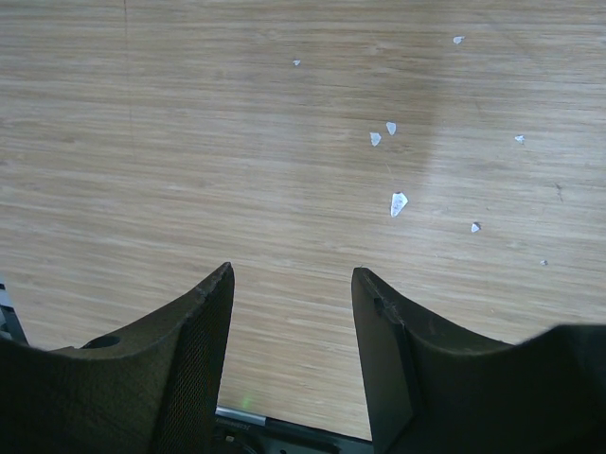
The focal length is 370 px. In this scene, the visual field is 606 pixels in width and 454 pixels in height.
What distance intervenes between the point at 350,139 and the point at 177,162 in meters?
0.115

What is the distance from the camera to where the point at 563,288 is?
22.0cm

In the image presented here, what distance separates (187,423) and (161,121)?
0.198 m

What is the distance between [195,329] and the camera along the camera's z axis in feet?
0.300

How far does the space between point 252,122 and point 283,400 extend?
0.237m

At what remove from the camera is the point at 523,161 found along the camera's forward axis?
0.641ft

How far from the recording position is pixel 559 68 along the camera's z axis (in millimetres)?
174

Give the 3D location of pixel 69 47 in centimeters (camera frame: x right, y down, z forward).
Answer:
(-14.5, -11.3, 22.8)

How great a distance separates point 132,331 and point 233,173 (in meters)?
0.167

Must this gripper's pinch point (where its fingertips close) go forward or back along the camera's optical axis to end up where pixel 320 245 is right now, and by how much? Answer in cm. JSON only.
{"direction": "forward", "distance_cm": 9.7}

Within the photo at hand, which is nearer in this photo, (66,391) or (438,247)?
(66,391)

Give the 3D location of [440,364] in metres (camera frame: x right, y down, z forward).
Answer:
(0.023, 0.023, 0.062)

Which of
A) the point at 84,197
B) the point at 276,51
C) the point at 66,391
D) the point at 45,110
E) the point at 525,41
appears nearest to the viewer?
the point at 66,391

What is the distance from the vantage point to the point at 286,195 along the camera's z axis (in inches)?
9.33

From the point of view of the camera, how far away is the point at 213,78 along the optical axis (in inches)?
8.49

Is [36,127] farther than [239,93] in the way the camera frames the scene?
Yes

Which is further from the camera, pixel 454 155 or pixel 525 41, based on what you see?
pixel 454 155

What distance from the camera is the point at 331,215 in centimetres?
23.6

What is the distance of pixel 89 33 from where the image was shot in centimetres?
22.1

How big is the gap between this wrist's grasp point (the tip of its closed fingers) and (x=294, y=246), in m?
0.103

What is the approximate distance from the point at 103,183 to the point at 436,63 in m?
0.232

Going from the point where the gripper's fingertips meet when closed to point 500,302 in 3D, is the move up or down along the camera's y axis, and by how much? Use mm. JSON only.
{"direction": "down", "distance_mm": 28}

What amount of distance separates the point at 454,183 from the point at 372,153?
1.91 inches

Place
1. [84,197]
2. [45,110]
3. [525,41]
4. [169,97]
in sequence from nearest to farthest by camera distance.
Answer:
[525,41] → [169,97] → [45,110] → [84,197]

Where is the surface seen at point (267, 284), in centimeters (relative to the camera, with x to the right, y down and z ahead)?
(-2.7, 4.0, 27.2)

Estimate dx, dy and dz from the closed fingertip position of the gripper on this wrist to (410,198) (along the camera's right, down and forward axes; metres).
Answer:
(0.066, -0.036, 0.069)

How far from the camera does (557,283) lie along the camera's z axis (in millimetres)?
220
